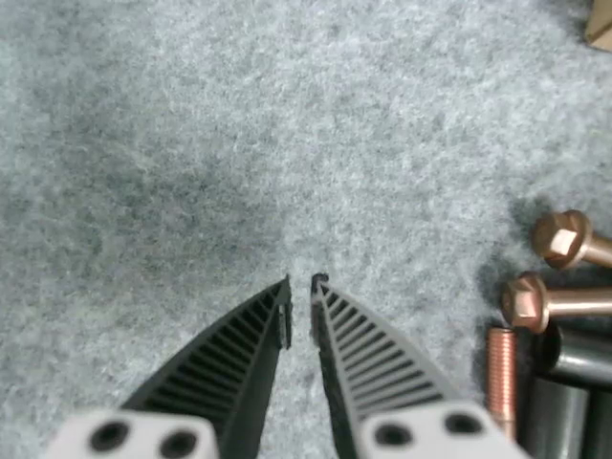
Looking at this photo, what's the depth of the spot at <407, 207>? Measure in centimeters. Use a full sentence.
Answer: The range from the camera to the spot at <407, 207> is 15.2 centimeters.
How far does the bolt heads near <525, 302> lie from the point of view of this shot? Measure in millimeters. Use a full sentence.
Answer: The distance between the lens and the bolt heads near <525, 302> is 138 millimeters.
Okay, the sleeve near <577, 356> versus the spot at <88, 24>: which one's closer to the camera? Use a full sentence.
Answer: For the sleeve near <577, 356> versus the spot at <88, 24>, closer to the camera is the sleeve near <577, 356>.
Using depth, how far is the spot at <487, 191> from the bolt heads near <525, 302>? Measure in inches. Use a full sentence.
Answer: The real-world distance between the spot at <487, 191> and the bolt heads near <525, 302> is approximately 1.6 inches.
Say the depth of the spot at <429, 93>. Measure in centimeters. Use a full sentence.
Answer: From where the picture was taken, the spot at <429, 93> is about 15.6 centimeters away.
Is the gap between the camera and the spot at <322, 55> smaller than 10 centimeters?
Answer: Nope
